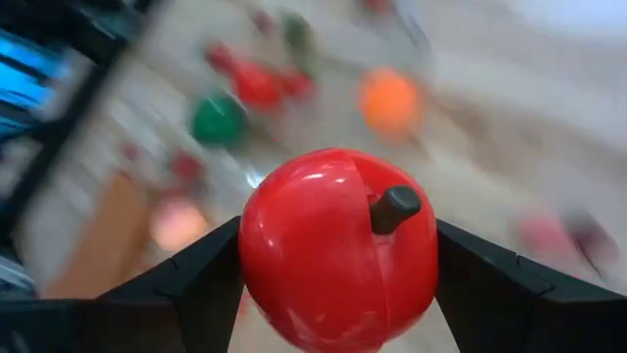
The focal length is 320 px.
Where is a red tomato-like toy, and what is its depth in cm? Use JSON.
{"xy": [340, 279], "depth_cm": 7.3}
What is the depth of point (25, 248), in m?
0.52
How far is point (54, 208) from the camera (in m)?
0.52
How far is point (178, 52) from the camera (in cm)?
47.9
